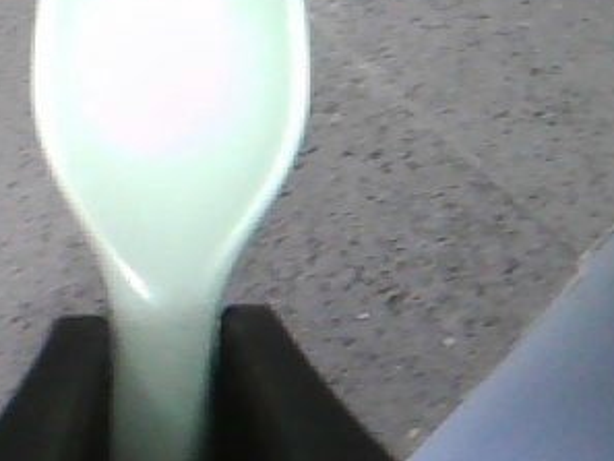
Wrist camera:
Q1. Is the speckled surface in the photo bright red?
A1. No, it is grey.

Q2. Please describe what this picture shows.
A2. The picture shows a pale mint-green spoon held upright in front of dark gripper fingers, above a speckled grey surface with a smooth bluish object in the lower right corner.

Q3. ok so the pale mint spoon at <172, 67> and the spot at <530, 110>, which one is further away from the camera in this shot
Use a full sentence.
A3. Out of the pale mint spoon at <172, 67> and the spot at <530, 110>, the one further from the camera is the spot at <530, 110>.

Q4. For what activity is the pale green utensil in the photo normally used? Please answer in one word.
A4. Eating

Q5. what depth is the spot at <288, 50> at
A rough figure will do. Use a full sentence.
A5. From the look of it, the spot at <288, 50> is 12 centimeters from the camera.

